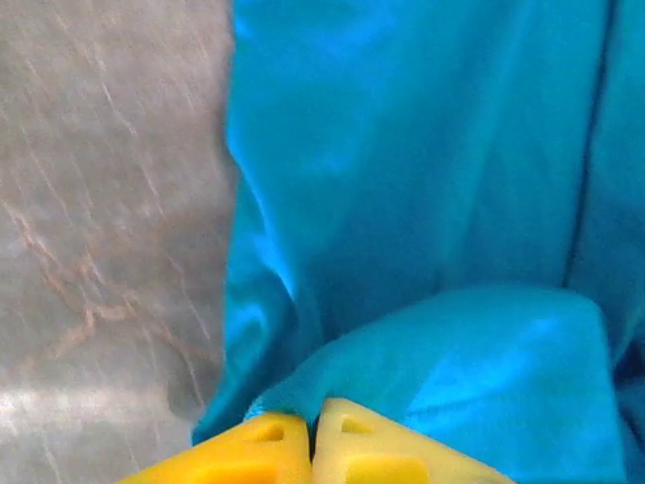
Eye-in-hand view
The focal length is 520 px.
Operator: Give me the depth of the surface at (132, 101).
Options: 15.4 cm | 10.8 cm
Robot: 15.4 cm
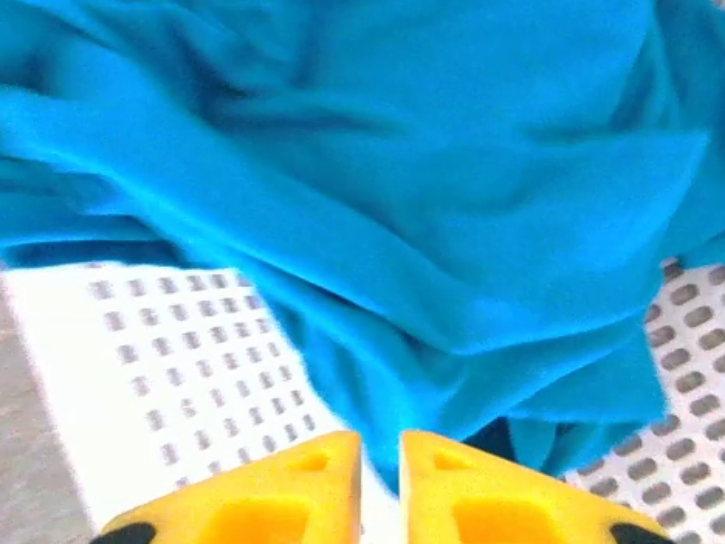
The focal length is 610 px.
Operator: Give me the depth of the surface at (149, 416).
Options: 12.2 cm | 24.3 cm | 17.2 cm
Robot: 17.2 cm
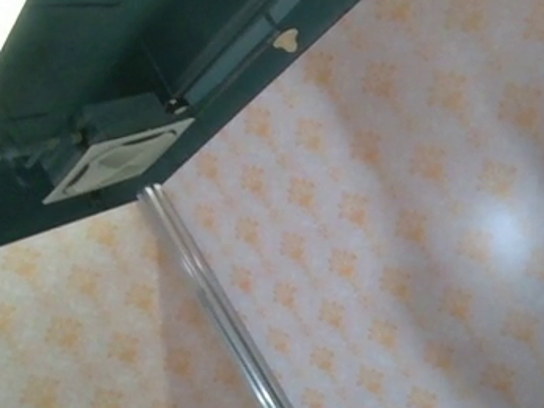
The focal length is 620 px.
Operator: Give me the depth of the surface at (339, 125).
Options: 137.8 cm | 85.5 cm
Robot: 85.5 cm
